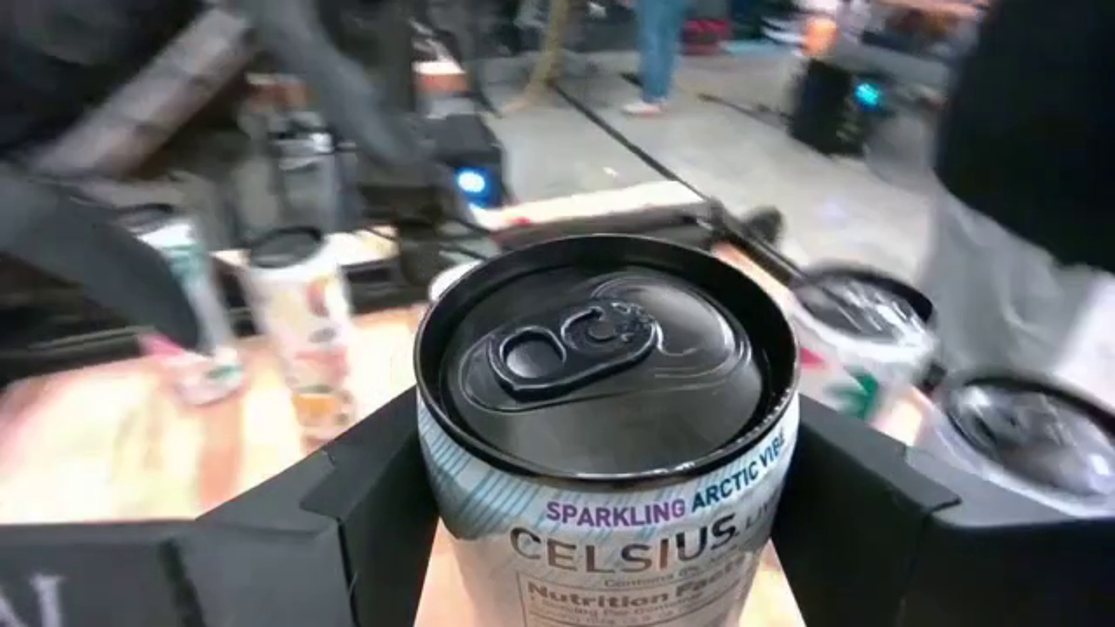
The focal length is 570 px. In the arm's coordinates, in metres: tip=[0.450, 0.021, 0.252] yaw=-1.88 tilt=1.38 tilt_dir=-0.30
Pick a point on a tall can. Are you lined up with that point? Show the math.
Tall can: at (605, 350)
Spot straight below the gripper: (609, 405)
Gap right in the picture ≈ -0.003 m
Gap up in the picture ≈ -0.018 m, after correcting for the viewing angle (in raw pixels, the point is above the landing spot)
Picture right, in the arm's axes = (cos(yaw), sin(yaw)) = (cos(-1.88), sin(-1.88)) = (-0.304, -0.953)
Picture up, in the arm's axes = (-sin(yaw), cos(yaw)) = (0.953, -0.304)
Move = gap right × picture right + gap up × picture up = -0.003 × (-0.304, -0.953) + (-0.018) × (0.953, -0.304) = (-0.016, 0.008) m
New position = tip + move = (0.450, 0.021) + (-0.016, 0.008) = (0.434, 0.029) m
Distance to move = √((-0.016)² + 0.008²) = 0.018 m
Lined up (within 0.02 m)? 0.018 < 0.02, so yes
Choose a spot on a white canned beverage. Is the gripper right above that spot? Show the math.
White canned beverage: at (297, 277)
Spot straight below the gripper: (609, 405)
Gap right in the picture ≈ -0.176 m
Gap up in the picture ≈ 0.228 m
Picture right, in the arm's axes = (cos(yaw), sin(yaw)) = (cos(-1.88), sin(-1.88)) = (-0.304, -0.953)
Picture up, in the arm's axes = (-sin(yaw), cos(yaw)) = (0.953, -0.304)
Move = gap right × picture right + gap up × picture up = -0.176 × (-0.304, -0.953) + 0.228 × (0.953, -0.304) = (0.271, 0.098) m
New position = tip + move = (0.450, 0.021) + (0.271, 0.098) = (0.721, 0.119) m
Distance to move = √(0.271² + 0.098²) = 0.288 m
Lined up (within 0.02 m)? 0.288 ≥ 0.02, so no
